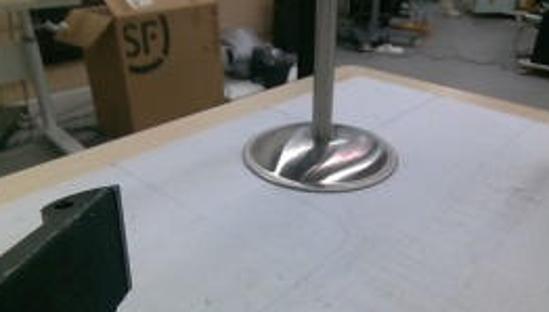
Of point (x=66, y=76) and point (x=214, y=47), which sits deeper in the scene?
Point (x=66, y=76)
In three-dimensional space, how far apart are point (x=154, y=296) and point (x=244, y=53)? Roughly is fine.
Approx. 2.4 m
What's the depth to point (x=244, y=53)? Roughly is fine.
Approx. 2.6 m
